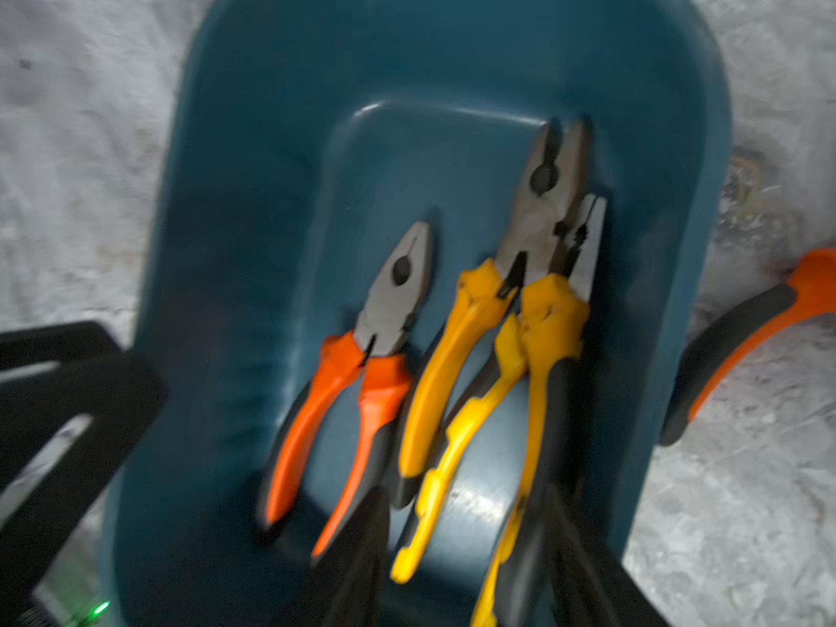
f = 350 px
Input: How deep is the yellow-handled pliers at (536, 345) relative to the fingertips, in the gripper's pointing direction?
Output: 43mm.
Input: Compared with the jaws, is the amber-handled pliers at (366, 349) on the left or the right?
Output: Left.
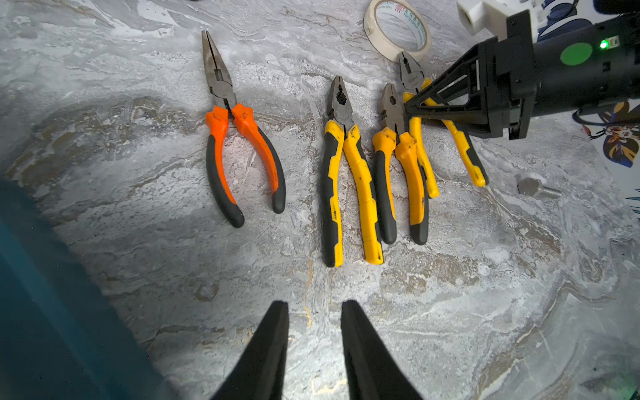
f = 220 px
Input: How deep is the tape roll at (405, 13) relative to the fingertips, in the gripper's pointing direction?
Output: 338mm.
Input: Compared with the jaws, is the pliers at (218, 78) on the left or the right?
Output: Left.
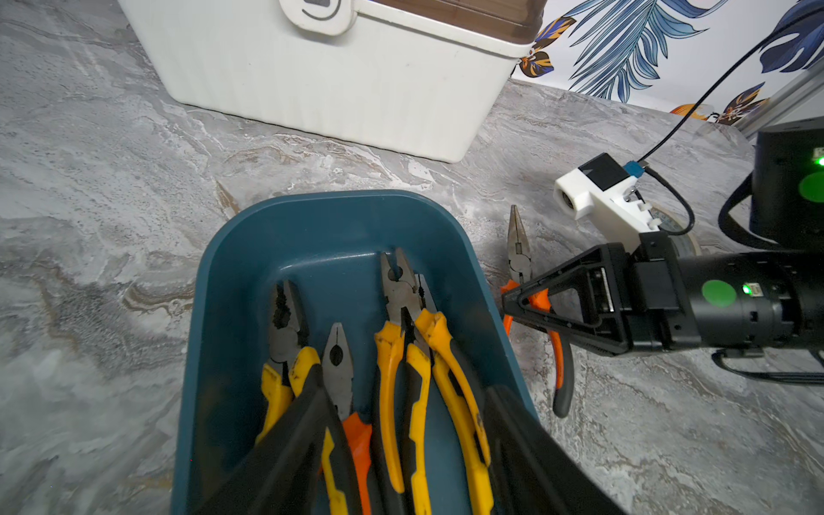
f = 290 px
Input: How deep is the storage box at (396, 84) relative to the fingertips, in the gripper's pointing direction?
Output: 216mm.
